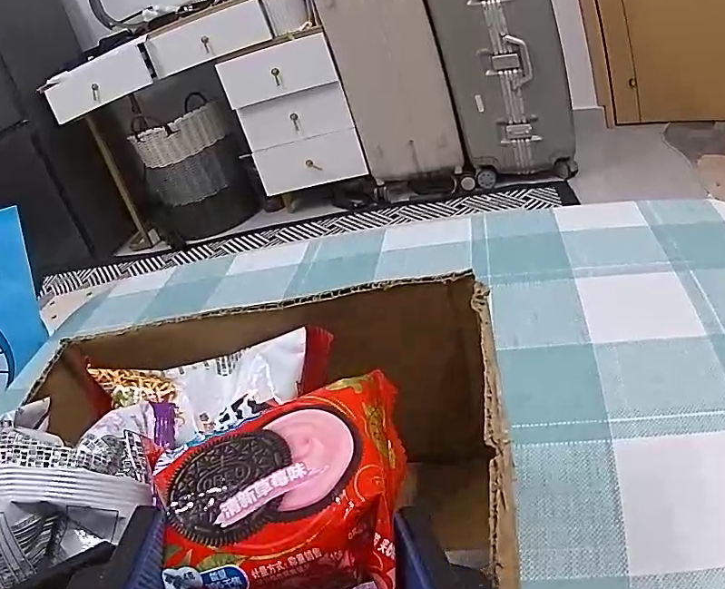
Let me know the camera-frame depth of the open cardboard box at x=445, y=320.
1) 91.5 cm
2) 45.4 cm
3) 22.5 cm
3
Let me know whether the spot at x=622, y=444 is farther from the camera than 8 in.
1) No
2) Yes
2
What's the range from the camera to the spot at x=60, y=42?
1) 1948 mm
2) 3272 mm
1
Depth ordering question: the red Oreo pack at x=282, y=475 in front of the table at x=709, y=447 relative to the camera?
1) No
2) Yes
2
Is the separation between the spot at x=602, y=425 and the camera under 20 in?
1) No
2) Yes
2
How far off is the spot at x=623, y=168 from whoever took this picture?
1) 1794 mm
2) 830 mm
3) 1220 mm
1
